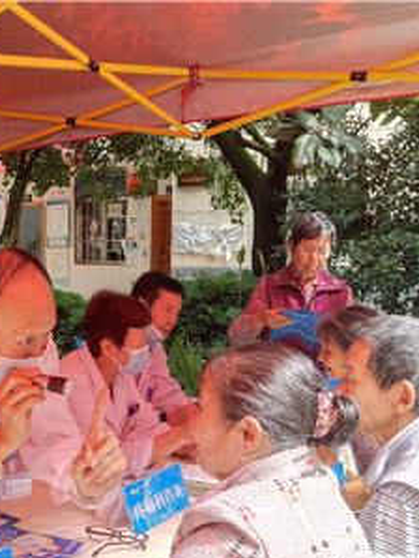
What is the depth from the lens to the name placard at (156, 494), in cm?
161.0
